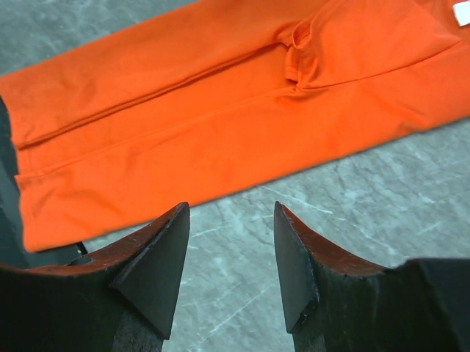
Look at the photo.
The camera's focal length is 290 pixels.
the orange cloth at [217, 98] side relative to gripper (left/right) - left
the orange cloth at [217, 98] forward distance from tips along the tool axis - 0.21 meters
